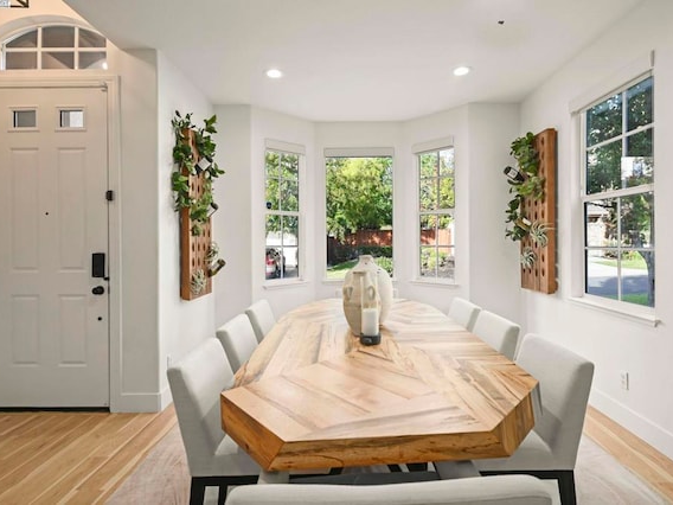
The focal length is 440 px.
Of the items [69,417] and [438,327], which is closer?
[438,327]

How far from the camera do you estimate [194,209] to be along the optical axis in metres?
3.75

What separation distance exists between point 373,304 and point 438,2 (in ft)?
6.26

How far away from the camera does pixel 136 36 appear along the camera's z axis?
309 centimetres

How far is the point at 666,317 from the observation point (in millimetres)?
2508

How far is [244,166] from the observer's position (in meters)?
4.71

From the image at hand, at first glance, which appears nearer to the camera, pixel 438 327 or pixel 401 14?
pixel 438 327

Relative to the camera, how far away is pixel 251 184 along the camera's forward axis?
4.72 m

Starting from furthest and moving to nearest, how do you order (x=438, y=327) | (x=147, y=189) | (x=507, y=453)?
(x=147, y=189), (x=438, y=327), (x=507, y=453)

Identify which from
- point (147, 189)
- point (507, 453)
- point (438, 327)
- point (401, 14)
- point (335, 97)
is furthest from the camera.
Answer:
point (335, 97)

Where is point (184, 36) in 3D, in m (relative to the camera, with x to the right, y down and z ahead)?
(-1.06, -1.50, 3.10)

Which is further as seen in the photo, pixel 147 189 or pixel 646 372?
pixel 147 189

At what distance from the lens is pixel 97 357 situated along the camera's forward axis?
10.9ft

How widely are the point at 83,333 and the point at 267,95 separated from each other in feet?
8.77

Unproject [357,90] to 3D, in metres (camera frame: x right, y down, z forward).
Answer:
(0.20, -1.53, 4.19)

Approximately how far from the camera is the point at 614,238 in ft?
10.4

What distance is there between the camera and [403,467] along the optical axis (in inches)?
85.9

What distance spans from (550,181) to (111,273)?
3624 mm

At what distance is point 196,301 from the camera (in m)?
4.14

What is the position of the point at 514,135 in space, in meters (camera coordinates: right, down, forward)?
(1.86, -1.22, 4.59)

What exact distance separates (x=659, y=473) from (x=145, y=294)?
3.37 meters

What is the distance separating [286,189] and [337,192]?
0.65m

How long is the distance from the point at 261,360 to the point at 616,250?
2.70 metres
